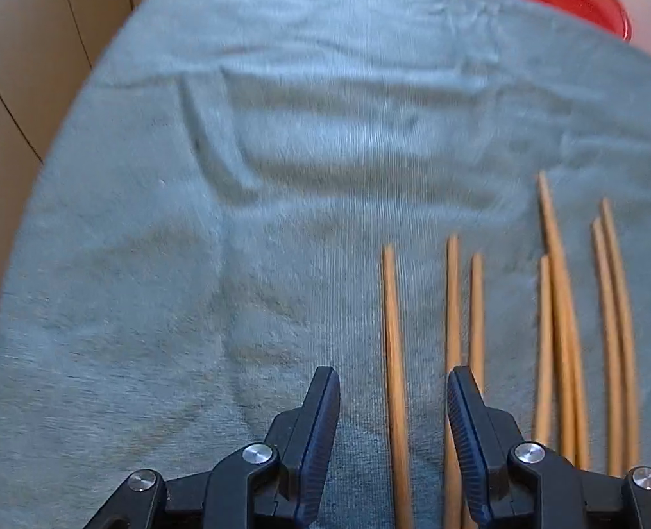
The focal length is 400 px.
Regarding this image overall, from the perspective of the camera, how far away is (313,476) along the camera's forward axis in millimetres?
79

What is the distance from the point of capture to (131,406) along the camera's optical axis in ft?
0.513

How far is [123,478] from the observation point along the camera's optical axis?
142mm

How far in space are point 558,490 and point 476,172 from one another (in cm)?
19.9

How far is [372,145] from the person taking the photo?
0.223 meters

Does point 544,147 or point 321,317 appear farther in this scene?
point 544,147

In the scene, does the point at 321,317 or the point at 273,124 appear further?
the point at 273,124

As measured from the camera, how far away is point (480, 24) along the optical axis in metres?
0.298

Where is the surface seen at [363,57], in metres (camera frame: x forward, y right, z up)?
(0.257, 0.022, 0.150)

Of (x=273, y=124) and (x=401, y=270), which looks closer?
(x=401, y=270)

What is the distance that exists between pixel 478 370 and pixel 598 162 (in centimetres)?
19.8

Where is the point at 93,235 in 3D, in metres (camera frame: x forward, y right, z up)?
(0.188, -0.127, 0.017)

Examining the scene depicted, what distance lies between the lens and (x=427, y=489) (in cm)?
15.0

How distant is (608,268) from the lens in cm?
20.3

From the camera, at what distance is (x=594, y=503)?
0.054 metres

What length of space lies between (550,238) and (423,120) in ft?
0.356

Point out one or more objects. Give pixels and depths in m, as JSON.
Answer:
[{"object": "single chopstick", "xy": [398, 376], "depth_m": 0.168}]

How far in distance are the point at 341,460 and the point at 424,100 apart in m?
0.222
